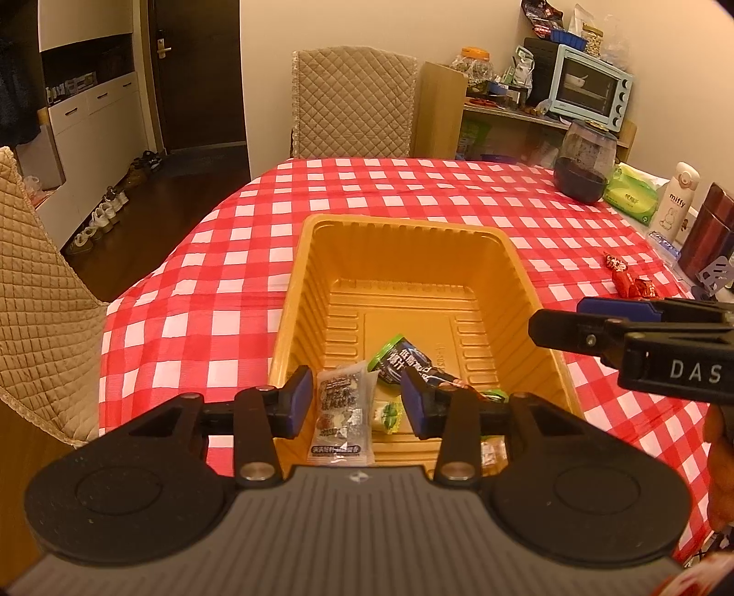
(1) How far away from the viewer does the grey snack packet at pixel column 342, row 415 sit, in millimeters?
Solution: roughly 229mm
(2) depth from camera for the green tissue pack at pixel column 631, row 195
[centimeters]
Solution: roughly 57.5cm
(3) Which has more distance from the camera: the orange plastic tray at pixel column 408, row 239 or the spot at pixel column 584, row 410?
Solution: the orange plastic tray at pixel column 408, row 239
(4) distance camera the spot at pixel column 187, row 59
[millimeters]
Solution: roughly 2149mm
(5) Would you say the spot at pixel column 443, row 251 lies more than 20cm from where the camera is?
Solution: yes
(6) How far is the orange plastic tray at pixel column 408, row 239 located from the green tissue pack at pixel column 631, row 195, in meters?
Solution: roughly 0.640m
